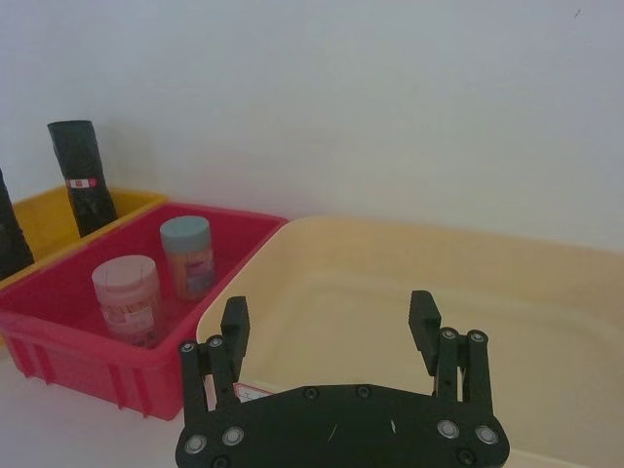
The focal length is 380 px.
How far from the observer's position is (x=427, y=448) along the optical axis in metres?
0.10

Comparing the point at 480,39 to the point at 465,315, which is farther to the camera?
the point at 465,315

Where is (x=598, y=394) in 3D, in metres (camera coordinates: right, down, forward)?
(0.231, 0.131, 0.309)

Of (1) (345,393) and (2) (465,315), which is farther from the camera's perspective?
(2) (465,315)

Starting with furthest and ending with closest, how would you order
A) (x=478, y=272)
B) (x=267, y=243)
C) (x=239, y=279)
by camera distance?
(x=478, y=272), (x=267, y=243), (x=239, y=279)

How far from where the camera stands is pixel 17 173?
607mm

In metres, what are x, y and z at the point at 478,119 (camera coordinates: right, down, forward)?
(0.154, -0.107, 0.357)

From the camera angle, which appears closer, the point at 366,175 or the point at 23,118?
the point at 366,175

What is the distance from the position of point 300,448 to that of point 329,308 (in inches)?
11.73

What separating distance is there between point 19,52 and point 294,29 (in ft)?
1.29

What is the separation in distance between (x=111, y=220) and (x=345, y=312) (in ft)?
1.08

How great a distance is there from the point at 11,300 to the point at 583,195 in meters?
0.51

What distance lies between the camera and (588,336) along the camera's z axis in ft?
1.19

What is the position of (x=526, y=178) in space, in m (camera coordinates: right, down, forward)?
(0.204, -0.053, 0.366)

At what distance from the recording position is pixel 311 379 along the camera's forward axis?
1.062ft

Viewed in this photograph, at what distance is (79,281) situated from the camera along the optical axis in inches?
14.69

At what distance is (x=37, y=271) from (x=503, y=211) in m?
0.44

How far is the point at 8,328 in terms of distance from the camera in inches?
10.82

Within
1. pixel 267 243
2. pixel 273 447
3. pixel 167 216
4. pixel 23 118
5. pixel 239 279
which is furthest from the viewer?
pixel 23 118

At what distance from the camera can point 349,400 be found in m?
0.11

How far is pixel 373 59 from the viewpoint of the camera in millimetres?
366

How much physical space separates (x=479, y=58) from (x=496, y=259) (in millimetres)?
195

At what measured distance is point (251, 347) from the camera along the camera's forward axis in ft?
1.14
